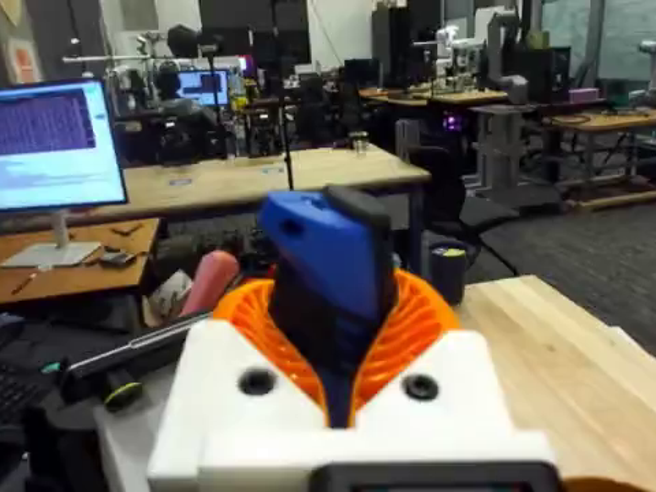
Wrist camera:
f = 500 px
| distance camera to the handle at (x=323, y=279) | 0.15 m. |
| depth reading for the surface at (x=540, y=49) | 4.23 m. |
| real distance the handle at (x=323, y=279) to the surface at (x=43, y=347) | 0.91 m. |
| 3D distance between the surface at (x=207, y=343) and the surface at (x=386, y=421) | 0.05 m. |
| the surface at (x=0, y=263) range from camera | 1.63 m. |
